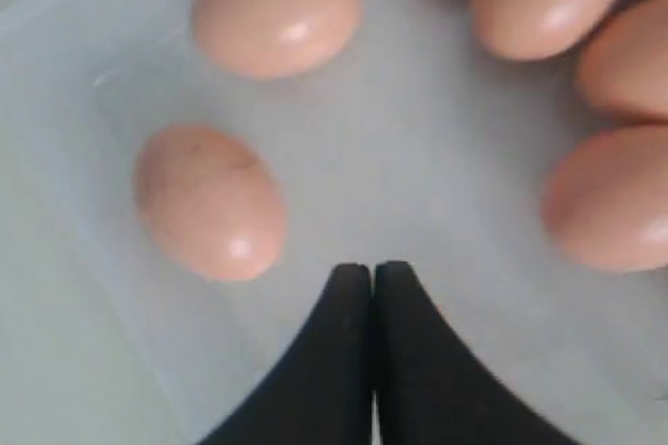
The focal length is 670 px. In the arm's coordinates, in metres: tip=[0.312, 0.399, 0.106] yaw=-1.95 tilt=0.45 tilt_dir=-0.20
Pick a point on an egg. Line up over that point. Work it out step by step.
Egg: at (210, 207)
Going straight down, the gripper lands at: (389, 249)
Gap right in the image: about -0.053 m
Gap up in the image: about 0.015 m
Image right, in the arm's axes = (cos(yaw), sin(yaw)) = (cos(-1.95), sin(-1.95)) = (-0.370, -0.929)
Image up, in the arm's axes = (-sin(yaw), cos(yaw)) = (0.929, -0.370)
Move = gap right * image right + gap up * image up = -0.053 * (-0.370, -0.929) + 0.015 * (0.929, -0.370) = (0.034, 0.044) m
Target = tip + move = (0.312, 0.399) + (0.034, 0.044) = (0.346, 0.443) m
Length of the move = sqrt(0.034^2 + 0.044^2) = 0.056 m
Lined up before moving (within 0.02 m)? 0.056 >= 0.02, so no
